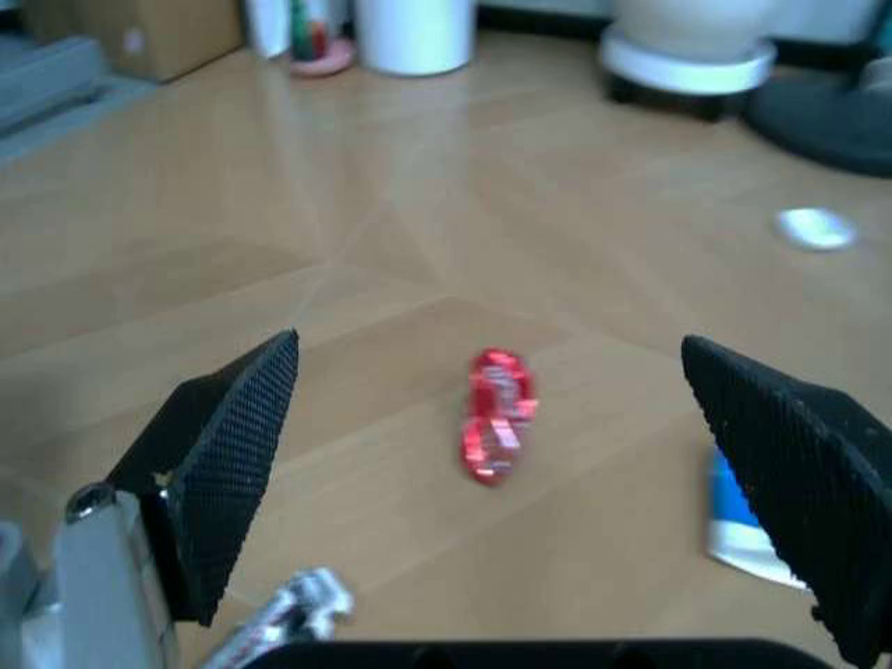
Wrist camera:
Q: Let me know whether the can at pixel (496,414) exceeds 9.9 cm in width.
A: no
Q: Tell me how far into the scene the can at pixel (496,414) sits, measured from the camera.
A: 0.47 m
